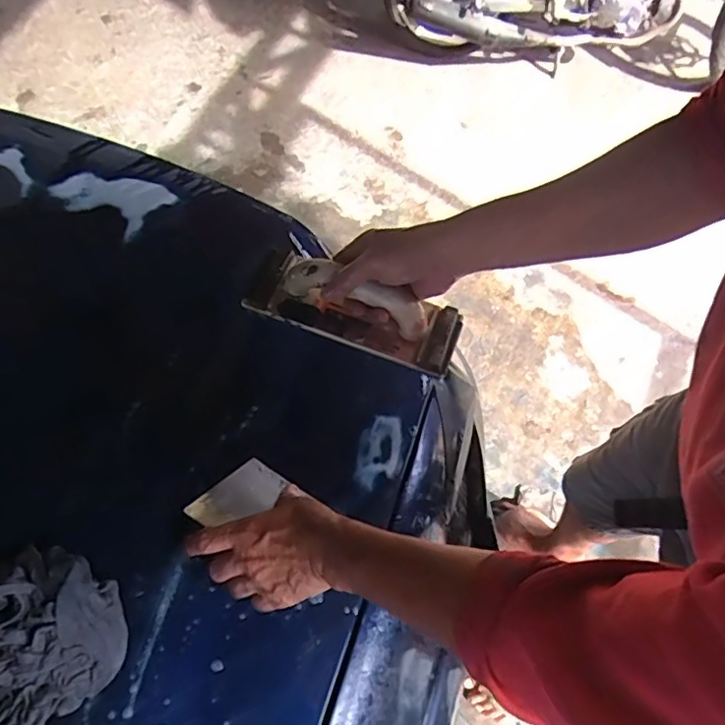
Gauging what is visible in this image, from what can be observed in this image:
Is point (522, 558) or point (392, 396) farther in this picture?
point (392, 396)

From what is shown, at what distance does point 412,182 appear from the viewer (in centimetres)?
260.2

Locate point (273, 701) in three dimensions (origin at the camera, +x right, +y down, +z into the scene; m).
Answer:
(-0.084, 0.323, 0.531)

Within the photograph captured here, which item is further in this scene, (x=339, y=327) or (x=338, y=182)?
(x=338, y=182)

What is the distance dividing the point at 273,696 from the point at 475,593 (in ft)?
0.91

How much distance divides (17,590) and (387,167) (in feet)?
8.21

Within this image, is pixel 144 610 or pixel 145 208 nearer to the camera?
pixel 144 610

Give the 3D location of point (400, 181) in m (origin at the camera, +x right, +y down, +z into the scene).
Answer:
(0.179, -0.844, 2.607)

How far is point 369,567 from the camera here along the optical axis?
43.8 centimetres

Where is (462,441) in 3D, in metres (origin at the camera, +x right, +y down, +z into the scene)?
(0.145, 0.113, 0.806)

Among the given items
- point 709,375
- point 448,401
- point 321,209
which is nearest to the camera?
point 709,375

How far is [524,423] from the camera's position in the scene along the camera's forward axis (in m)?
2.01

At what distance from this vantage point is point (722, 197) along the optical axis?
45.3 cm

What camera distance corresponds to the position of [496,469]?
6.334 feet

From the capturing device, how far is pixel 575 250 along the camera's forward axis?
1.605 ft

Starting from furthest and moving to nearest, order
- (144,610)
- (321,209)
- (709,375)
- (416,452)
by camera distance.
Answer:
(321,209) > (416,452) > (144,610) > (709,375)

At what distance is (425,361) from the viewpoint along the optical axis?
1.884 feet

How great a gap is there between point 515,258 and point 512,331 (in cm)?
176.5

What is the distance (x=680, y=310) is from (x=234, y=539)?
220.4 cm

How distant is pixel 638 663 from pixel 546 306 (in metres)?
2.13

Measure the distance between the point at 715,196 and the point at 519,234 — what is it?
0.508 feet

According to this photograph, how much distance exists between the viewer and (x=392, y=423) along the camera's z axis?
705 mm

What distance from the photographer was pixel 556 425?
2.00 metres
